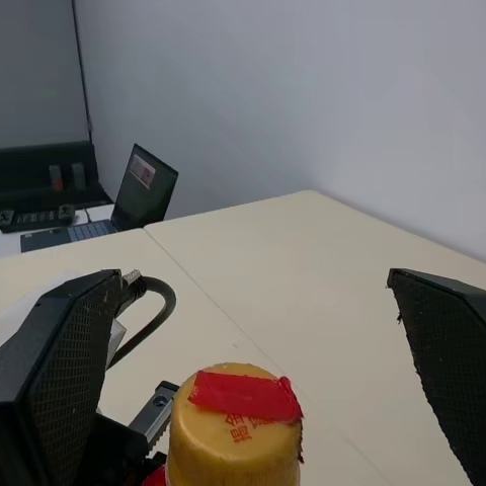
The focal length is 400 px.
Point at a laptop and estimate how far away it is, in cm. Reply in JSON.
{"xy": [146, 189], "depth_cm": 91.1}
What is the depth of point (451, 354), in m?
0.077
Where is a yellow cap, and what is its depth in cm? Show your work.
Pixel: (218, 450)
Endpoints: (171, 430), (300, 436)
Size in the image = sqrt((300 - 171)^2 + (436 - 430)^2) = 129 px
Actual size: about 3.0 cm
Distance from the camera = focal length * actual size / size in the image = 400 * 3.0 / 129 = 9.3 cm
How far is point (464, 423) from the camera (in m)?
0.074
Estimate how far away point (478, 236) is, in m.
0.576
